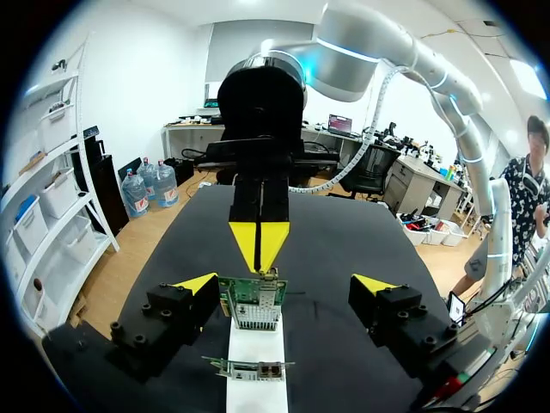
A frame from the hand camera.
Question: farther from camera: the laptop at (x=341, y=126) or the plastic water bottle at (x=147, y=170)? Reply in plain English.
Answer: Between the laptop at (x=341, y=126) and the plastic water bottle at (x=147, y=170), the one lying at greater depth is the laptop.

